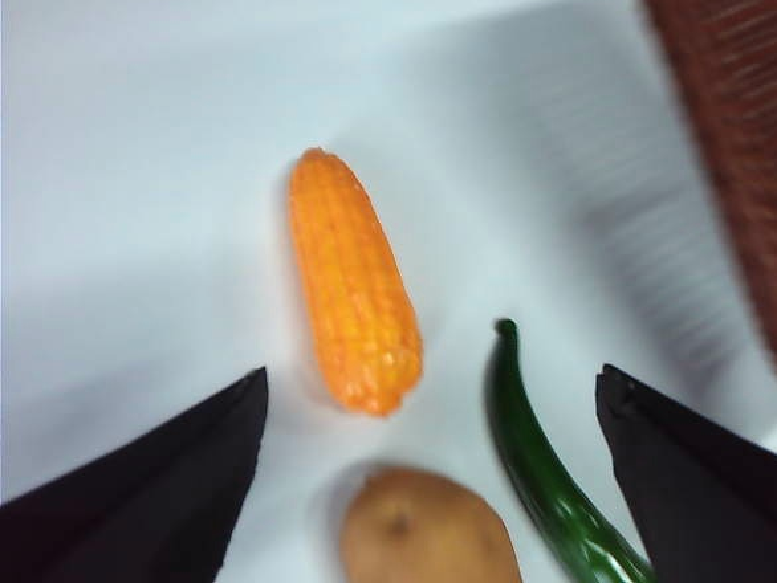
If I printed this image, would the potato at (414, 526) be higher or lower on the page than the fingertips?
lower
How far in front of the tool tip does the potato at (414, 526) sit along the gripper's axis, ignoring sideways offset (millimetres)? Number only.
56
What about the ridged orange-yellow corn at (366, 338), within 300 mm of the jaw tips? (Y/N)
Y
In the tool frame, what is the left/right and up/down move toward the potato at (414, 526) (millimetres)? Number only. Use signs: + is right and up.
-7, -92
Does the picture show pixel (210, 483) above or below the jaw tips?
below
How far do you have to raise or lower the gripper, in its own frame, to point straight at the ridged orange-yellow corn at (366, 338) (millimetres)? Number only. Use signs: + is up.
-47
